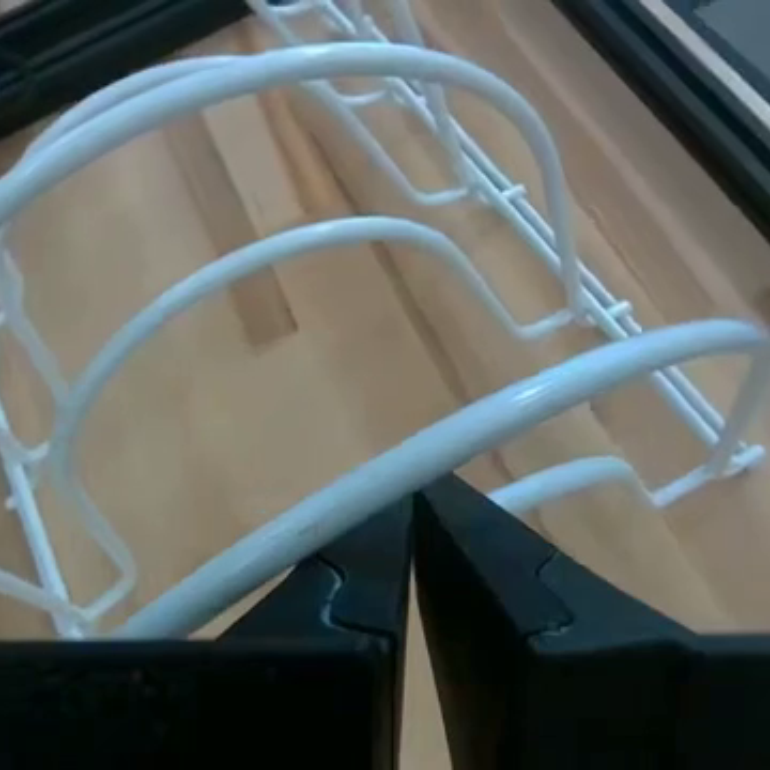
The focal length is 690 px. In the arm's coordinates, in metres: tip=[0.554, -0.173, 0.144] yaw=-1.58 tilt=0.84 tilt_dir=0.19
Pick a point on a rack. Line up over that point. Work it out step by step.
Rack: at (324, 321)
Where the gripper would land: (487, 616)
Gap right in the picture ~ -0.059 m
Gap up in the picture ~ 0.120 m
Picture right, in the arm's axes = (cos(yaw), sin(yaw)) = (cos(-1.58), sin(-1.58)) = (-0.009, -1.000)
Picture up, in the arm's axes = (-sin(yaw), cos(yaw)) = (1.000, -0.009)
Move = gap right * picture right + gap up * picture up = -0.059 * (-0.009, -1.000) + 0.120 * (1.000, -0.009) = (0.121, 0.058) m
Goal = tip + move = (0.554, -0.173) + (0.121, 0.058) = (0.675, -0.115) m
Length of the move = sqrt(0.121**2 + 0.058**2) = 0.134 m
Already lined up (within 0.02 m)? 0.134 >= 0.02, so no
